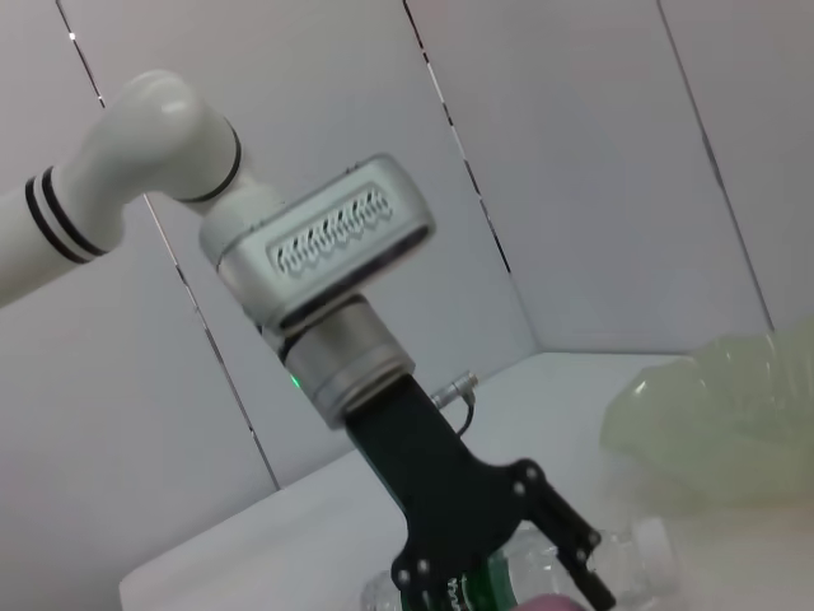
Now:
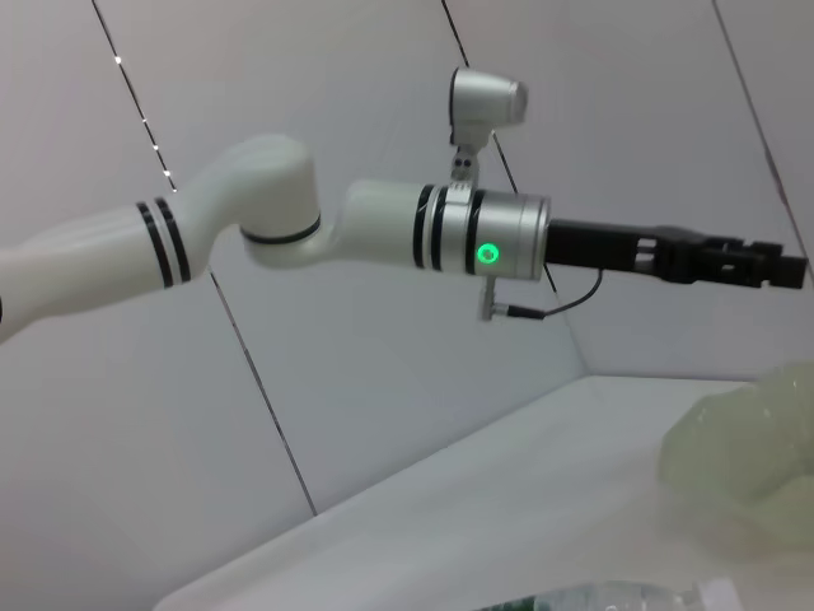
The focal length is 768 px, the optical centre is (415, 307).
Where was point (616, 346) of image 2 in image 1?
[566, 323]
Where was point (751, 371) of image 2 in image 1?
[690, 345]
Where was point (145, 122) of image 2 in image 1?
[101, 99]
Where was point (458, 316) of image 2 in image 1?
[415, 295]
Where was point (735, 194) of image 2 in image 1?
[676, 178]
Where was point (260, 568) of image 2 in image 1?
[224, 541]
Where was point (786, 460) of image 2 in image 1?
[718, 426]
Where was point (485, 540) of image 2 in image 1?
hidden
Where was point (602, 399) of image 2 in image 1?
[553, 373]
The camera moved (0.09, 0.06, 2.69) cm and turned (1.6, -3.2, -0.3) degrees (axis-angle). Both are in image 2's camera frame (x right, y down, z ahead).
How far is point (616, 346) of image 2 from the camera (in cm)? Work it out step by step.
In image 1: (566, 323)
Lens distortion: small
Without the rotation = (566, 323) rotated by (-1.6, 3.2, 0.3) degrees = (611, 346)
Parallax in x = 611 − 616 = -5 px, too small to triangulate
Depth ≈ 95.9 cm
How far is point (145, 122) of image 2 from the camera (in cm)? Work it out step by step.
In image 1: (101, 99)
Lens distortion: small
Without the rotation = (101, 99) rotated by (-1.6, 3.2, 0.3) degrees = (153, 124)
Parallax in x = 153 − 145 = 8 px, too small to triangulate
Depth ≈ 87.5 cm
